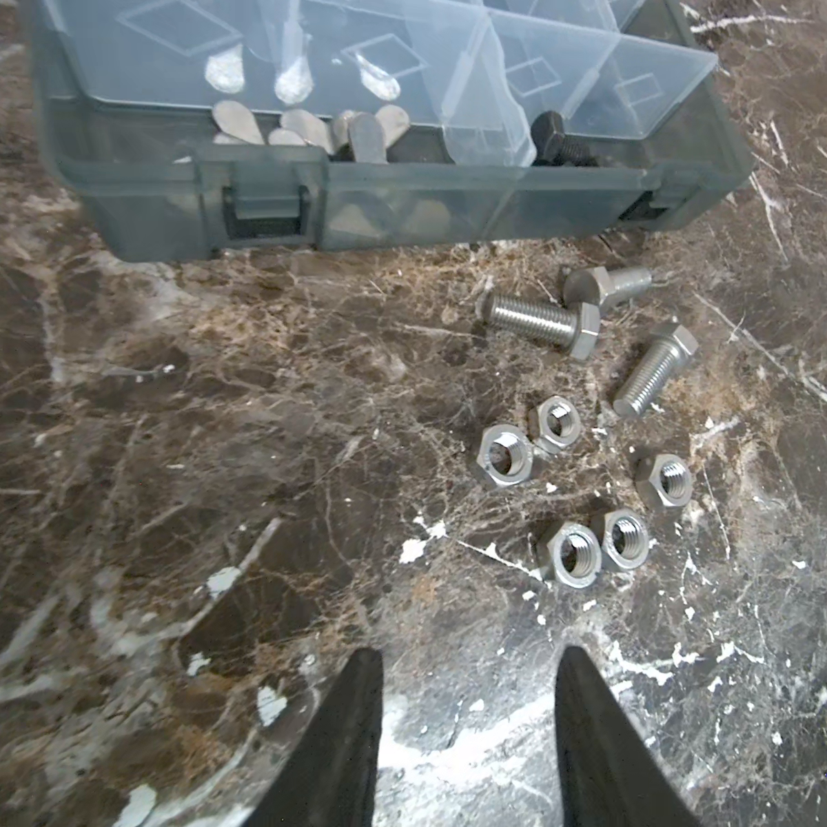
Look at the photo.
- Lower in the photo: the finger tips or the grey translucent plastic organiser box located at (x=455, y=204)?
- The finger tips.
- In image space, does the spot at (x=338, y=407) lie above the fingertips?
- Yes.
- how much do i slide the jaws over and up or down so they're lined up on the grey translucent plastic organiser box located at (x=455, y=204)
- 0.5 cm to the left, then 7.3 cm up.
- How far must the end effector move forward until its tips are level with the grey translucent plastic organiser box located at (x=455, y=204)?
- 13.5 cm.
